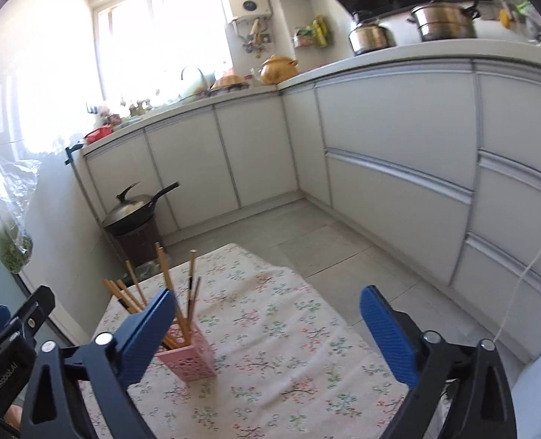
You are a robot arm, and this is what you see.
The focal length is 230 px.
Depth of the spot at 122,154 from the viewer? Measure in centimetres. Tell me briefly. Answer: The spot at 122,154 appears at a camera distance of 104.5 centimetres.
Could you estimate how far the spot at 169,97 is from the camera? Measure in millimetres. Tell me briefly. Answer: Seen from the camera, the spot at 169,97 lies at a depth of 1497 millimetres.
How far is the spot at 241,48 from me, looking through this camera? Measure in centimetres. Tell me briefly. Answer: In this image, the depth of the spot at 241,48 is roughly 147.0 centimetres.
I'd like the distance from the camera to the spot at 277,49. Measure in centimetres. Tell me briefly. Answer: The depth of the spot at 277,49 is 152.1 centimetres.
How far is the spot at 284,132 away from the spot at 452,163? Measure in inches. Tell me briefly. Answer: distance from the spot at 284,132 to the spot at 452,163 is roughly 40.7 inches
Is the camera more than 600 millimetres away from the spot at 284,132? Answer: yep
